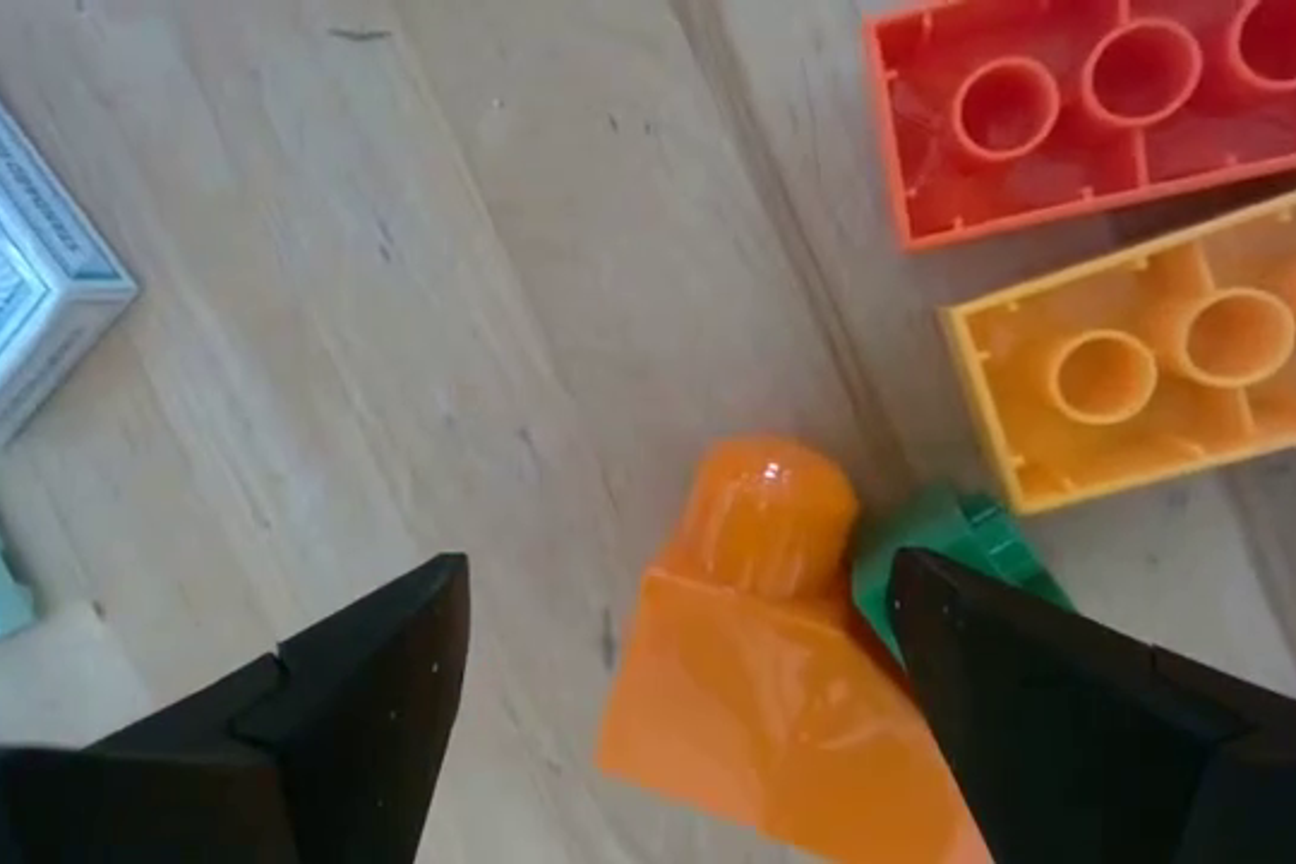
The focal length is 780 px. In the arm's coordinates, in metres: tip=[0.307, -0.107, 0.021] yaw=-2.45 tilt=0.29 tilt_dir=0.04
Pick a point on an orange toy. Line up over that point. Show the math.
Orange toy: pixel (769, 661)
Going straight down, the gripper lands at: (680, 575)
Error right in the image ≈ 0.013 m
Error up in the image ≈ -0.011 m
Image right, in the arm's axes = (cos(yaw), sin(yaw)) = (cos(-2.45), sin(-2.45)) = (-0.770, -0.638)
Image up, in the arm's axes = (-sin(yaw), cos(yaw)) = (0.638, -0.770)
Move = error right × image right + error up × image up = 0.013 × (-0.770, -0.638) + (-0.011) × (0.638, -0.770) = (-0.017, 0.000) m
Target = tip + move = (0.307, -0.107) + (-0.017, 0.000) = (0.290, -0.107) m
Length of the move = √((-0.017)² + 0.000²) = 0.017 m
Lined up before moving (within 0.02 m)? 0.017 < 0.02, so yes
